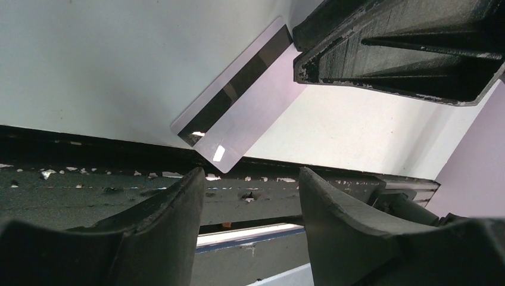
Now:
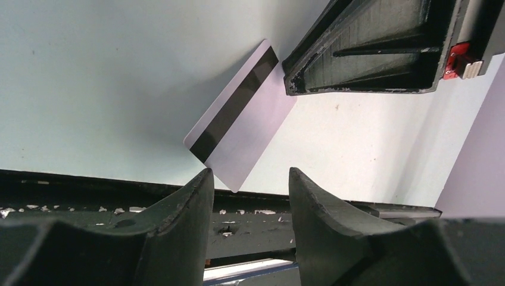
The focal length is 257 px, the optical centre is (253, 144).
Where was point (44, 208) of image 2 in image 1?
[83, 170]
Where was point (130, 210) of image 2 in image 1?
[163, 175]
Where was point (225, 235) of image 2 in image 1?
[247, 200]
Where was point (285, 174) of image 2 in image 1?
[309, 143]
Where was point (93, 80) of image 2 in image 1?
[132, 37]
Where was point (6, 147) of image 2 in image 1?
[45, 107]
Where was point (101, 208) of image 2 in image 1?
[136, 172]
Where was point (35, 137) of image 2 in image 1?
[73, 98]
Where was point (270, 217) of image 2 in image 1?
[290, 185]
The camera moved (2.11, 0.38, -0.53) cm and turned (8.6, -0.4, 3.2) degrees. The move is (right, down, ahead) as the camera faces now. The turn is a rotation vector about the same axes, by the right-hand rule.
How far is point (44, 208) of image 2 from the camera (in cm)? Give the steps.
Match in image 1: (83, 170)
Lens distortion: small
Without the rotation = (83, 170) rotated by (-8.6, 0.4, -3.2) degrees = (83, 219)
Disparity in x = 83 − 44 = 39 px
Pixels from centre = 83 − 253 = -170 px
Depth = (focal length × move right − pixels from centre × move ahead) / disparity = (257 × 2.11 − (-170) × (-0.53)) / 39 = (542.27 − 90.1) / 39 = 452.17 / 39 = 11.6 cm
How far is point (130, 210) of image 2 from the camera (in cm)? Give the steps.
Match in image 1: (163, 175)
Lens distortion: small
Without the rotation = (163, 175) rotated by (-8.6, 0.4, -3.2) degrees = (165, 220)
Disparity in x = 165 − 130 = 35 px
Pixels from centre = 165 − 253 = -88 px
Depth = (focal length × move right − pixels from centre × move ahead) / disparity = (257 × 2.11 − (-88) × (-0.53)) / 35 = (542.27 − 46.64) / 35 = 495.63 / 35 = 14.2 cm
